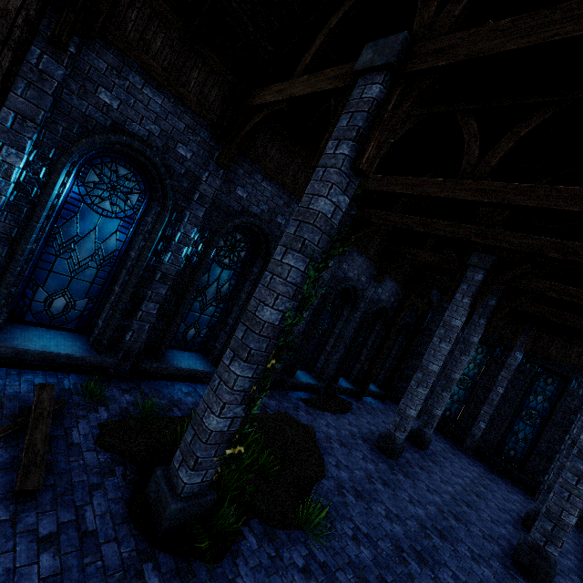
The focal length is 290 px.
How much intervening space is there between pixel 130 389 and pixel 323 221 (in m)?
5.69

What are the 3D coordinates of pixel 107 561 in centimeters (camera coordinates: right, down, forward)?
(-204, 300, 324)

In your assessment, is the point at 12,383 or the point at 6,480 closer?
the point at 6,480

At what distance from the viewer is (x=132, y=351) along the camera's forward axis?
6617 mm

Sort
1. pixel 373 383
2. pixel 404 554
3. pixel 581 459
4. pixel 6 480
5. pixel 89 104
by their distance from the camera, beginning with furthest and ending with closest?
pixel 373 383 > pixel 581 459 > pixel 404 554 > pixel 89 104 > pixel 6 480

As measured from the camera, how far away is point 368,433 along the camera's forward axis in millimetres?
10711

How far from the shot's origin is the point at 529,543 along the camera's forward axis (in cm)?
703

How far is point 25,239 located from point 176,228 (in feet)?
8.21

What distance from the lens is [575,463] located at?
694 cm

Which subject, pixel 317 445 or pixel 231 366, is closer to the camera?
pixel 231 366

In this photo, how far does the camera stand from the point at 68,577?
9.69ft

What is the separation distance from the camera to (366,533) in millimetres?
5609

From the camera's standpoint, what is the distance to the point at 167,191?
228 inches

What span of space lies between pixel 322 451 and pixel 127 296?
20.4 ft

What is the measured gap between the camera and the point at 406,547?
5.75 metres

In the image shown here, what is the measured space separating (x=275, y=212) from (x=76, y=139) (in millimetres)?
4411

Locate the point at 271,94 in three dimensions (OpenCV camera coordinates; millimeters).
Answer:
(-397, -3824, 5652)

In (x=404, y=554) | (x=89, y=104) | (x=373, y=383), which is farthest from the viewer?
(x=373, y=383)

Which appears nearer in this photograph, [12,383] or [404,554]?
[12,383]

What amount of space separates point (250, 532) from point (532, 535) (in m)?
7.31

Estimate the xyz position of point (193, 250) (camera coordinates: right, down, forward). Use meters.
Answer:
(-2.29, -0.95, 6.82)

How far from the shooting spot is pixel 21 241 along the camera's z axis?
15.5ft

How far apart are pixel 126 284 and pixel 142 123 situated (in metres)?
3.10
